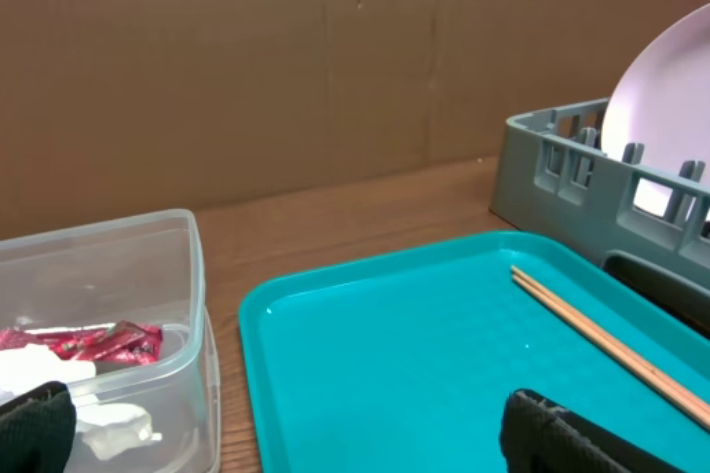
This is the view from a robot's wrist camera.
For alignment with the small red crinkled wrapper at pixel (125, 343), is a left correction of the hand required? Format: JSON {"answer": true}
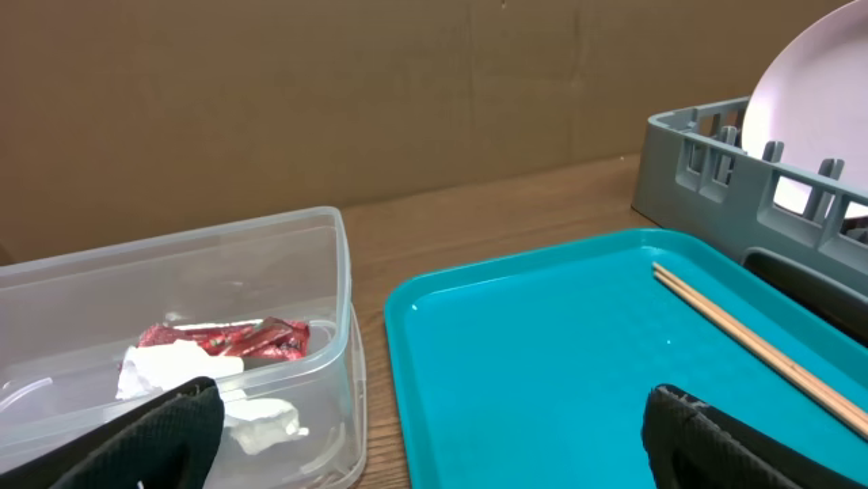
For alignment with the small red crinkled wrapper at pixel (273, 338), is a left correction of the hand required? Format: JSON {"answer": true}
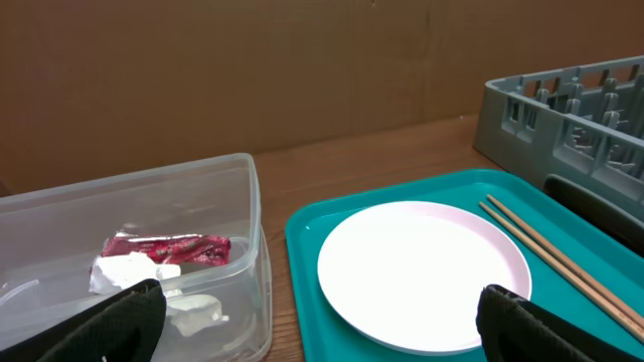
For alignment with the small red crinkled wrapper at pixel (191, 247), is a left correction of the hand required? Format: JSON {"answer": true}
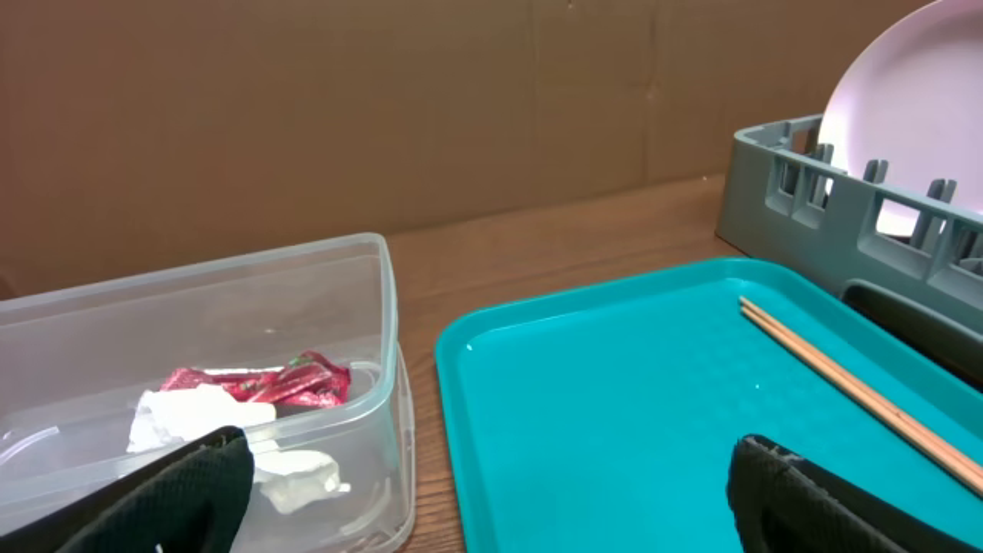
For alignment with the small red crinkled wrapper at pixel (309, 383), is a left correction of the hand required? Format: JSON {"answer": true}
